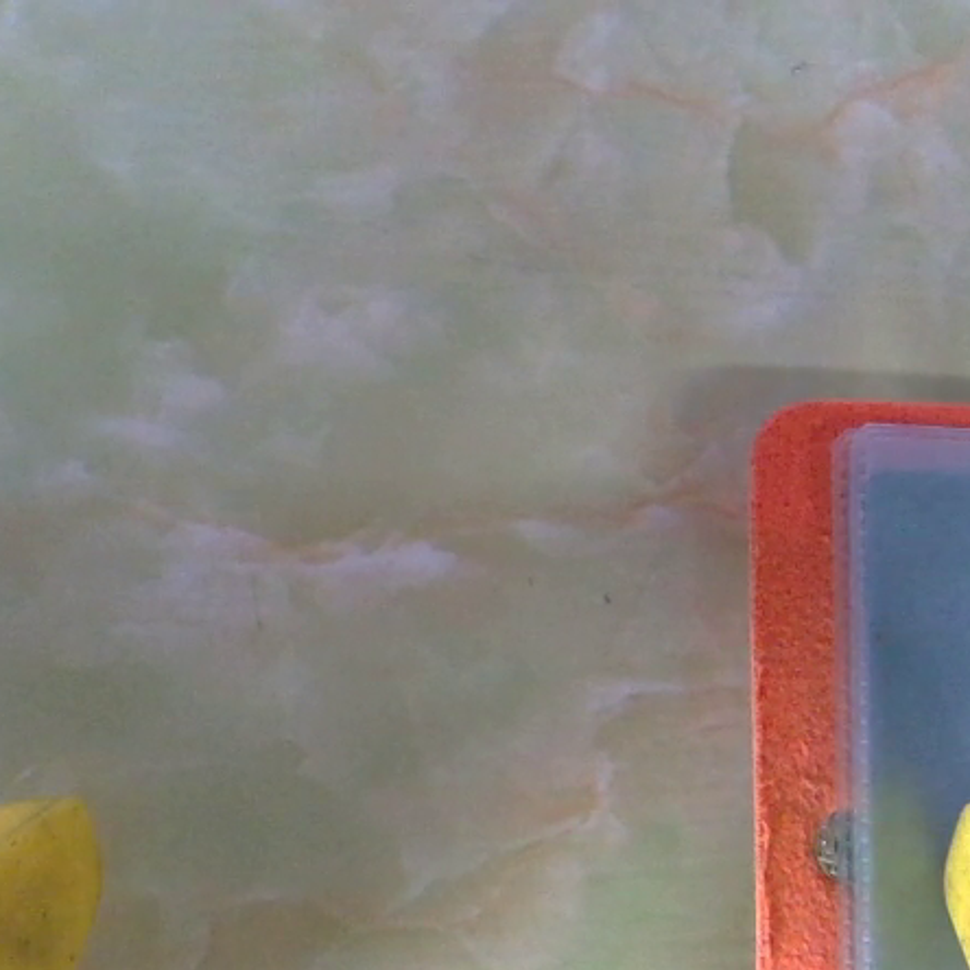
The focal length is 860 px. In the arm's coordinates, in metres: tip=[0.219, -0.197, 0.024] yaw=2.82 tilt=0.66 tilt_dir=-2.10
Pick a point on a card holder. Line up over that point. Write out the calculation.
Card holder: pixel (796, 722)
Where the gripper would land: (506, 775)
Error right in the image ≈ 0.037 m
Error up in the image ≈ 0.007 m
Image right, in the arm's axes = (cos(yaw), sin(yaw)) = (cos(2.82), sin(2.82)) = (-0.949, 0.316)
Image up, in the arm's axes = (-sin(yaw), cos(yaw)) = (-0.316, -0.949)
Move = error right · image right + error up · image up = 0.037 · (-0.949, 0.316) + 0.007 · (-0.316, -0.949) = (-0.037, 0.005) m
New position = tip + move = (0.219, -0.197) + (-0.037, 0.005) = (0.182, -0.192) m
Distance to move = √((-0.037)² + 0.005²) = 0.037 m
Lined up before the move (within 0.02 m)? 0.037 ≥ 0.02, so no
